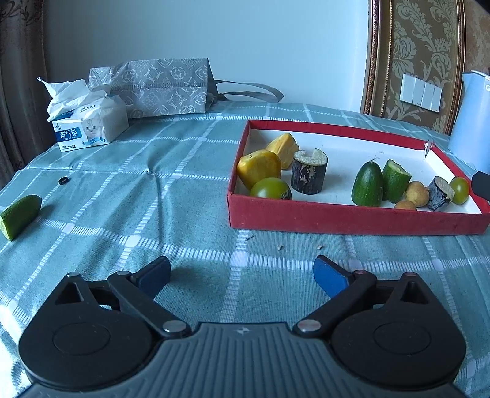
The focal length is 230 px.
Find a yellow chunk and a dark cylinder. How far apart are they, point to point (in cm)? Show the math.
Yellow chunk: pixel (262, 163), depth: about 20.4 cm
Dark cylinder: pixel (308, 167), depth: about 20.5 cm
Difference in the image plane: about 4.3 cm
Depth difference = 20.5 - 20.4 = 0.1 cm
Distance = sqrt(difference in the image plane^2 + depth difference^2) = sqrt(4.3^2 + 0.1^2) = 4.3 cm
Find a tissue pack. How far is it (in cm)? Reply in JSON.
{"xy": [85, 118], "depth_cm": 30.8}
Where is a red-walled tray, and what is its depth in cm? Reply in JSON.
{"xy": [329, 212], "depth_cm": 16.2}
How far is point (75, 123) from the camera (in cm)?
31.0
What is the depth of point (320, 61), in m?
0.577
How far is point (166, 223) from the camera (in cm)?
19.4
